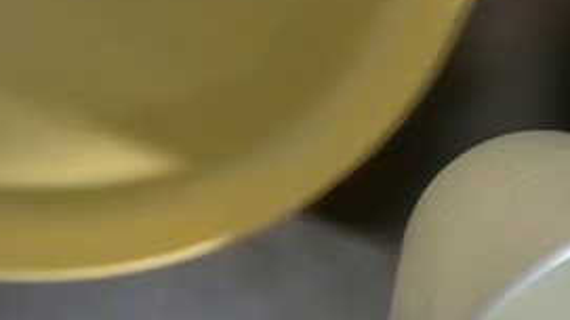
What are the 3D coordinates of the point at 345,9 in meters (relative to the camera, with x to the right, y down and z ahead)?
(0.016, -0.038, 0.169)

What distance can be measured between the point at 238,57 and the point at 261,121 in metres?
0.016

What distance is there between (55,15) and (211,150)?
4.4 cm

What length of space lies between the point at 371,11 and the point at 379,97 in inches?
1.01

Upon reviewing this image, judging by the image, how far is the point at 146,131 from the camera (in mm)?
159

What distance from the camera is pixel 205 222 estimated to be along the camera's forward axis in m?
0.149

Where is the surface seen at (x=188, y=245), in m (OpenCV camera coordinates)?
(-0.019, 0.017, 0.143)

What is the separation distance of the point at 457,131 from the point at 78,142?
0.098m

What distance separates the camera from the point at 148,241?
5.68 inches

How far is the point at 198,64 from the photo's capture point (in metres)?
0.162

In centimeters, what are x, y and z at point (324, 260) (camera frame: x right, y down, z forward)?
(1.1, 2.6, 17.7)

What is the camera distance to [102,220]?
14.8 cm

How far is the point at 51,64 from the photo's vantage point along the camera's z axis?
15.2 cm

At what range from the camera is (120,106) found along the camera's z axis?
157 mm

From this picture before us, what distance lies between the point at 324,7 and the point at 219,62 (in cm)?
2.9

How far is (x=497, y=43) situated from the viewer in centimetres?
19.0

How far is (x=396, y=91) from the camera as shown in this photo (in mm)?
156

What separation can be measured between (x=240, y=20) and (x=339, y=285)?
0.236ft
